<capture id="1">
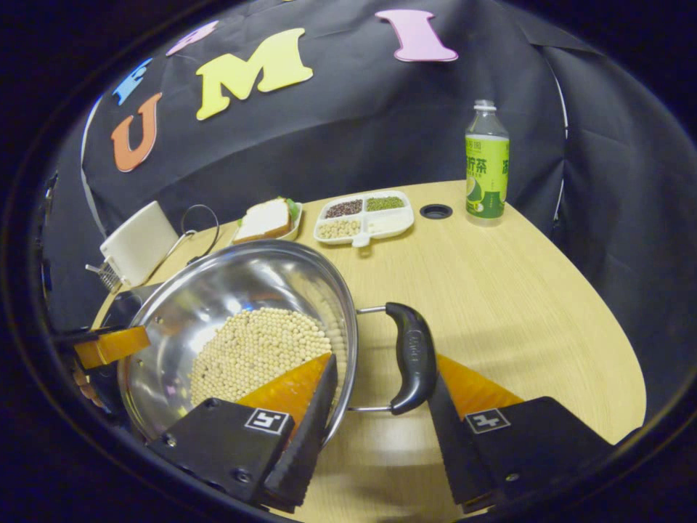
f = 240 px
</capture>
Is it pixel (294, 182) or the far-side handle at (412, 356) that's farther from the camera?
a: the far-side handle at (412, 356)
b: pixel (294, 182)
b
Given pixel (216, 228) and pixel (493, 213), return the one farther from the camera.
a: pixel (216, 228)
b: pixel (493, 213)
a
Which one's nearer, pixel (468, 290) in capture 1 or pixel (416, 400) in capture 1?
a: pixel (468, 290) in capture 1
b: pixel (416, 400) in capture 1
b
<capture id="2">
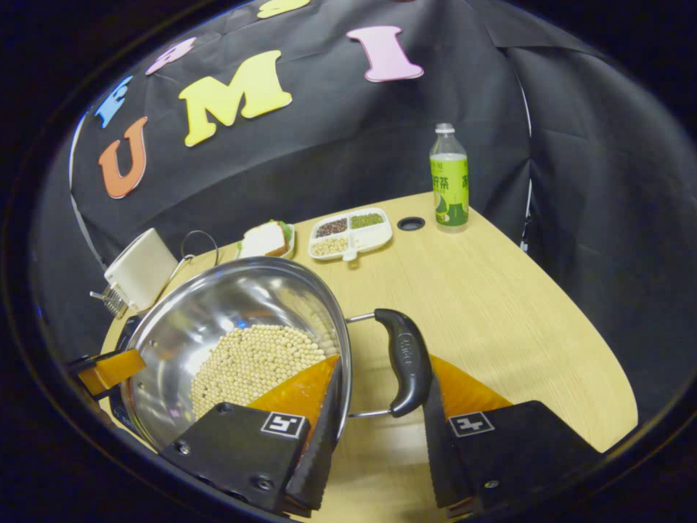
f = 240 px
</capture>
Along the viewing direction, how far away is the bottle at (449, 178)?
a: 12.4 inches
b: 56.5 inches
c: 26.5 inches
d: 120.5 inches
a
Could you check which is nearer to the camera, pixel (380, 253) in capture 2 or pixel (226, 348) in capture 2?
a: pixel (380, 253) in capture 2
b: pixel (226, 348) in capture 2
b
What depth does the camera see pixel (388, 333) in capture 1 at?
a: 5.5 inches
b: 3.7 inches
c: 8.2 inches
c
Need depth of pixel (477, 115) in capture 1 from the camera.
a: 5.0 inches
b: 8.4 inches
b
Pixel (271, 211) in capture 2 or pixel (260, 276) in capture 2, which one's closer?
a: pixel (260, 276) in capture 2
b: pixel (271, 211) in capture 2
a
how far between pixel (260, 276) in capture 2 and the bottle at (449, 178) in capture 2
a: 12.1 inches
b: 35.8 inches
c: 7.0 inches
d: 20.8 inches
a
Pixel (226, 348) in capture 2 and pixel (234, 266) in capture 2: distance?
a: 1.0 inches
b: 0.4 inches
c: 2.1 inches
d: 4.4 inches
d
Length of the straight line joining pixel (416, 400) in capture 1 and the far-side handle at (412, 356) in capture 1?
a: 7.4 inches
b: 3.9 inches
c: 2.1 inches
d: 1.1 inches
d
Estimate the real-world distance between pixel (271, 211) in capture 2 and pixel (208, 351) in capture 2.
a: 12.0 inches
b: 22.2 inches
b
